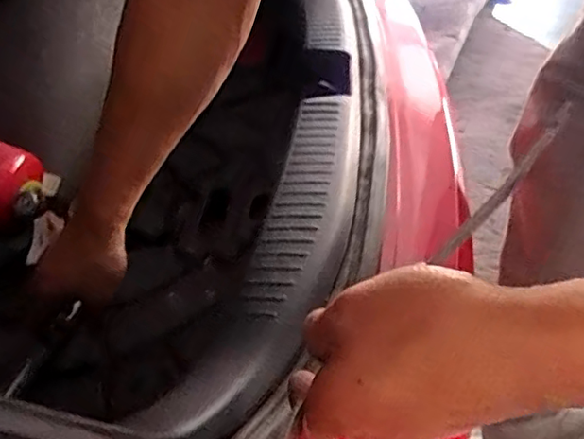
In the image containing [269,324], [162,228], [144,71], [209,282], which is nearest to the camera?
[269,324]

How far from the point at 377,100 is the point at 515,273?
9.18 inches

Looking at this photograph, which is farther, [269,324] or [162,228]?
[162,228]

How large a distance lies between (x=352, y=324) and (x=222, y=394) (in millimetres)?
128

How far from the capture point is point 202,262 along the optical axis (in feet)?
2.279

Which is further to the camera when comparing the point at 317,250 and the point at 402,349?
the point at 317,250

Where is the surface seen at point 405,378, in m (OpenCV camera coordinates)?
(0.041, 0.059, 0.212)

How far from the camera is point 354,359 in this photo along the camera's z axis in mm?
220

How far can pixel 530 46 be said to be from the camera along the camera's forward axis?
226.7 cm

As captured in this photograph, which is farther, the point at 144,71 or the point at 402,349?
the point at 144,71

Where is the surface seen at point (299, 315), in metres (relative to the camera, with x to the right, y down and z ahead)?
(0.004, 0.066, 0.390)

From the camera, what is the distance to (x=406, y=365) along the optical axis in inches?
8.33

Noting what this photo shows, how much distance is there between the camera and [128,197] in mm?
471

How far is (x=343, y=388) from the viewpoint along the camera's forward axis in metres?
0.221

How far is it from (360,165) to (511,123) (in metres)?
1.456

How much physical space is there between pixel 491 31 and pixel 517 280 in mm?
1791

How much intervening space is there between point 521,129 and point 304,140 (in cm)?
22.1

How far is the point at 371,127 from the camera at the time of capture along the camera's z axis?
593mm

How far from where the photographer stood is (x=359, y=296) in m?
0.230

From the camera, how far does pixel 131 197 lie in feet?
1.561

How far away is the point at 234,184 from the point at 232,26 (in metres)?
0.406

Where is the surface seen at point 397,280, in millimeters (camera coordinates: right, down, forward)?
(40, 24, 226)

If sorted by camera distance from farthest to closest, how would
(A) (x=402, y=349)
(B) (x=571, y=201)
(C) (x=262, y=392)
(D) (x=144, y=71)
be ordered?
(B) (x=571, y=201) → (D) (x=144, y=71) → (C) (x=262, y=392) → (A) (x=402, y=349)
